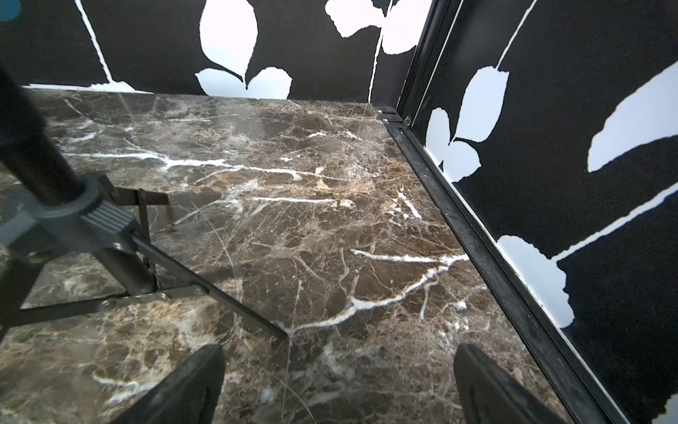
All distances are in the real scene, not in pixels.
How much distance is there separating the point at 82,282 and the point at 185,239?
2.59 inches

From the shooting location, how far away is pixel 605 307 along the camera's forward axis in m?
0.221

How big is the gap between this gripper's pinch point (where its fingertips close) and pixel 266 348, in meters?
0.083

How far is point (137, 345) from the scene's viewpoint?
147 mm

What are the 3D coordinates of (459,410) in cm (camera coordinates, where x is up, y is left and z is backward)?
(-11.5, -8.0, -15.2)

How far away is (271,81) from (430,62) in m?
0.256

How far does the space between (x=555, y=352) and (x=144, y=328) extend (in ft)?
1.007

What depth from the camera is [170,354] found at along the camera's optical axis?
0.147 meters

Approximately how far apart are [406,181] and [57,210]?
283mm

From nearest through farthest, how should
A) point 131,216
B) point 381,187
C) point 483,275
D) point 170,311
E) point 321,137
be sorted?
point 131,216 < point 170,311 < point 483,275 < point 381,187 < point 321,137

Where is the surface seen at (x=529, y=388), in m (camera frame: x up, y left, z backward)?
(-0.111, -0.136, -0.166)

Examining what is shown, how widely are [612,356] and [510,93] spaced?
272 millimetres

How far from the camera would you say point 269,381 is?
14.6 cm

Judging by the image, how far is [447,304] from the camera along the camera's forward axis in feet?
0.647

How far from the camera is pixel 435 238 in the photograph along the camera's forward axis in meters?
0.241

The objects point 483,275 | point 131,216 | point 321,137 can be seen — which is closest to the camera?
point 131,216

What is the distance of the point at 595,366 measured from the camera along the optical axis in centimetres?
22.6

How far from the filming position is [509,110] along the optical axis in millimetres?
291

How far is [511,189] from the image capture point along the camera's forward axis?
0.978 ft

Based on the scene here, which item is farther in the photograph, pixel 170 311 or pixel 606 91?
pixel 606 91

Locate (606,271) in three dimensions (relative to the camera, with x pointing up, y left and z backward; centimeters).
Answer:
(-4.6, -25.0, -21.9)

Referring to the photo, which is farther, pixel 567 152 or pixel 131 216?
pixel 567 152

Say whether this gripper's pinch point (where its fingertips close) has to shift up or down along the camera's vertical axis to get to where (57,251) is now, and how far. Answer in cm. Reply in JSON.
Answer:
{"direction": "up", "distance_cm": 3.8}

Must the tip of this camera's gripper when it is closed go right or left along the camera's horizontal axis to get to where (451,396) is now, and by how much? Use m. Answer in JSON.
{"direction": "right", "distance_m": 0.075}

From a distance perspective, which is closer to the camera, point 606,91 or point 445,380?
point 445,380

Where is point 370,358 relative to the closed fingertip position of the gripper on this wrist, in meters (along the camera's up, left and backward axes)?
(-0.039, -0.023, -0.068)

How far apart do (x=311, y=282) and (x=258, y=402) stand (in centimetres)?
7.8
